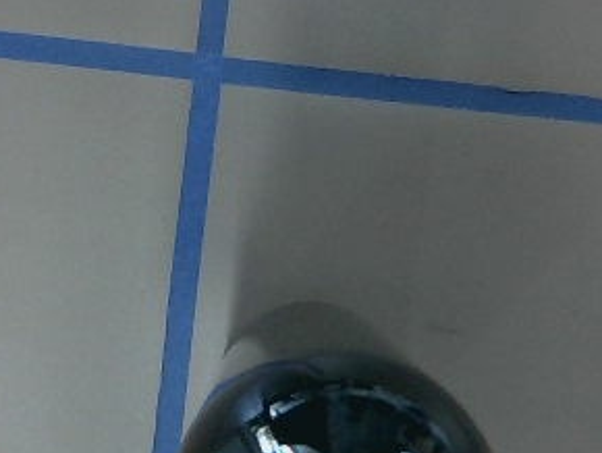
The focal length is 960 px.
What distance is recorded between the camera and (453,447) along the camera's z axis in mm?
197

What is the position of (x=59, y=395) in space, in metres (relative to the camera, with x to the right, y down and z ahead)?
(-0.087, 0.061, 0.347)

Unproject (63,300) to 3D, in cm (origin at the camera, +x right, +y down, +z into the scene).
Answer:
(-8.6, 2.7, 34.7)

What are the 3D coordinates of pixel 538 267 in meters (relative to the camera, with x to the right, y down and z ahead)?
(0.087, 0.015, 0.353)

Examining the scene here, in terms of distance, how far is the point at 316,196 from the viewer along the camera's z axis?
0.350 metres

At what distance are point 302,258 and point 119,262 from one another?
0.066 meters

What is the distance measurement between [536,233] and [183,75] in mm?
141

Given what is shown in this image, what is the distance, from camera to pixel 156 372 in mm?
348

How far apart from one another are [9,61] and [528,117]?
0.190 m

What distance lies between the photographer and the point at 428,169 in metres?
0.351

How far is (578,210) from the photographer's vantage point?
13.92 inches

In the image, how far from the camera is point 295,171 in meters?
0.350

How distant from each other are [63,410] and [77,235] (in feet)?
0.208

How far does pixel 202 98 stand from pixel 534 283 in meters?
0.139

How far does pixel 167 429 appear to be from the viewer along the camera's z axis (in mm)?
349

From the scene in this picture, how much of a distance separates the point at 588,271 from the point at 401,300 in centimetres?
6.9

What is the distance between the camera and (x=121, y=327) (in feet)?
1.140

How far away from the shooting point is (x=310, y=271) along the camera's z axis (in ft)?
1.148
